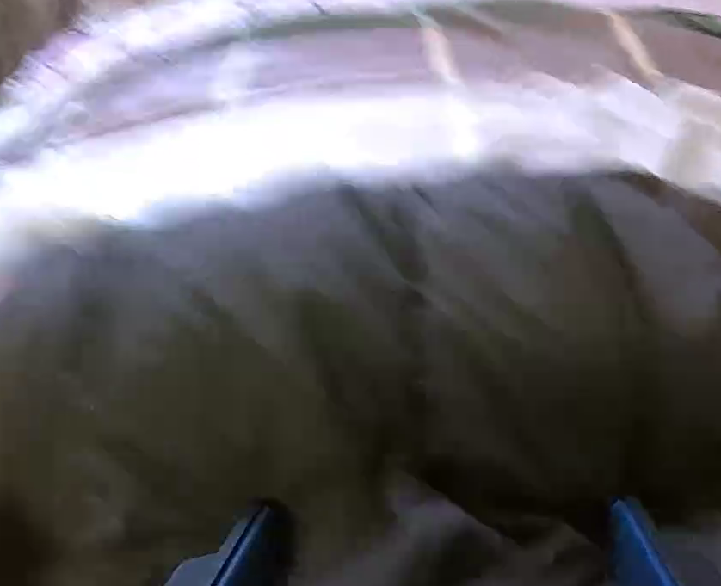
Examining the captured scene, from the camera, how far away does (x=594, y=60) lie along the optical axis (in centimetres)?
48.0

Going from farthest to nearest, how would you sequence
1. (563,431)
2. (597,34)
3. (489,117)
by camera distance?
(597,34) → (489,117) → (563,431)

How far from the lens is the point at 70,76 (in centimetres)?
72.5

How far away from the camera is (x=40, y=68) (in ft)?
2.705

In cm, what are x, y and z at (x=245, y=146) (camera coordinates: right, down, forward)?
(-10.3, -13.0, 45.2)

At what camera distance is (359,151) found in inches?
16.41

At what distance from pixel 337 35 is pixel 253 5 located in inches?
9.95

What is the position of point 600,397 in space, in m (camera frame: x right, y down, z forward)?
(0.066, 0.028, 0.134)

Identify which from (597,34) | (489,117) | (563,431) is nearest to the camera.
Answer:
(563,431)

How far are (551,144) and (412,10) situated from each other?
1.113 ft

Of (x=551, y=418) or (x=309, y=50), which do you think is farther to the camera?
(x=309, y=50)

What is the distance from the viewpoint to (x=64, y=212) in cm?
45.3

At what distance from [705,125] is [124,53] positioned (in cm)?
78.5

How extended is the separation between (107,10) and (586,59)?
0.939 m

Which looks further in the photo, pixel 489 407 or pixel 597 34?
pixel 597 34

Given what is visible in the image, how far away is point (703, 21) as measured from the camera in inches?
21.61

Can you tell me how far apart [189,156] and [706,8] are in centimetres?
74.1

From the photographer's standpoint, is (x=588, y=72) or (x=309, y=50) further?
(x=309, y=50)

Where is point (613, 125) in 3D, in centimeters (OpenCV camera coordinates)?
(20.8, -15.1, 40.4)

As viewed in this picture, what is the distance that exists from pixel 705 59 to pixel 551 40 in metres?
0.185

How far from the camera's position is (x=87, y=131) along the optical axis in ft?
1.825

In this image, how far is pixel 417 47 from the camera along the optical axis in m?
0.533

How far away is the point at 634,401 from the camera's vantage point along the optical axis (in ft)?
0.436
